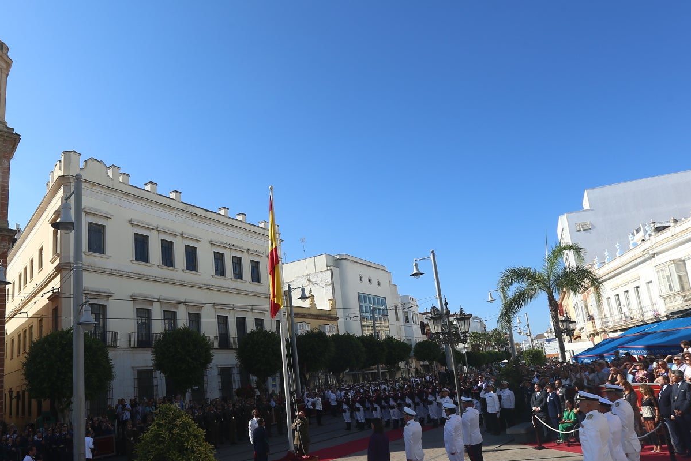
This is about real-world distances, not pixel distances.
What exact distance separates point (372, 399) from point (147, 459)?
15.4 meters

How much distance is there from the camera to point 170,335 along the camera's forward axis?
24.1 metres

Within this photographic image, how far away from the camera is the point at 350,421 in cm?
2195

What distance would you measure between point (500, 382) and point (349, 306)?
33.4m

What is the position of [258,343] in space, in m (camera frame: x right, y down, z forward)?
(-5.07, 6.53, 28.69)

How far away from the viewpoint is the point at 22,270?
32.0 m

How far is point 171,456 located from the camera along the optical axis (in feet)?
21.5

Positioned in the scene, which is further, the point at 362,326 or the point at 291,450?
the point at 362,326

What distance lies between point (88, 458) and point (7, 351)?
24.0 metres

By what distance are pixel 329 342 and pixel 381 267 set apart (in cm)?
2785

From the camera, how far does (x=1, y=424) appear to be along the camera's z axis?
52.4 feet

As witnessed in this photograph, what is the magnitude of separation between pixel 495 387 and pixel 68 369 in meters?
16.2

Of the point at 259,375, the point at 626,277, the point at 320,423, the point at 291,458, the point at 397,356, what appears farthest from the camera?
the point at 397,356

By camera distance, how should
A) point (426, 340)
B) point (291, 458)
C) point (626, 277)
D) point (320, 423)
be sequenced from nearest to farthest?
point (291, 458) < point (320, 423) < point (626, 277) < point (426, 340)

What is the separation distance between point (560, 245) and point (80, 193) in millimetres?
22059

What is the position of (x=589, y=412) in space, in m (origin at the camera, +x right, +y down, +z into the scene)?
(2.98, 2.28, 6.61)

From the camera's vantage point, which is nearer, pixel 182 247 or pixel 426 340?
pixel 182 247

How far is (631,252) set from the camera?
119 ft

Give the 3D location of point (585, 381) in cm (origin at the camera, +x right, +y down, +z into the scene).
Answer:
(817, 528, 1852)

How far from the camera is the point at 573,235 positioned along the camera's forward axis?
4869 cm

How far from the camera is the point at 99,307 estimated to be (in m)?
24.3

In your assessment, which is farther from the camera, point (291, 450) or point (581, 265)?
point (581, 265)

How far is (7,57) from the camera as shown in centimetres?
2264
